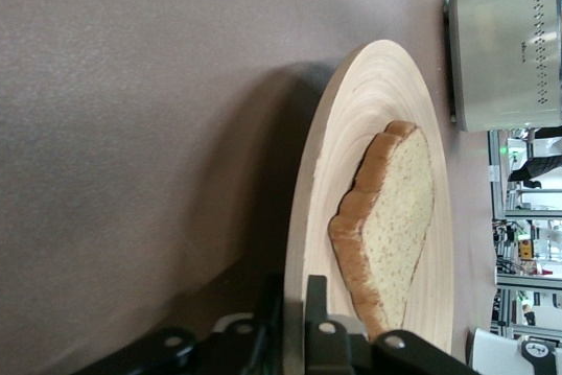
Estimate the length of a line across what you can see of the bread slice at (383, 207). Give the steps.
Physical size ≈ 13.2 cm
Edges: (356, 309), (406, 123)
Size in pixels = √((406 − 356)² + (309 − 123)²) = 193 px
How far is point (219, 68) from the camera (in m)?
0.176
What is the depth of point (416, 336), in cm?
11.4
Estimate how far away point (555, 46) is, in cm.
61.9
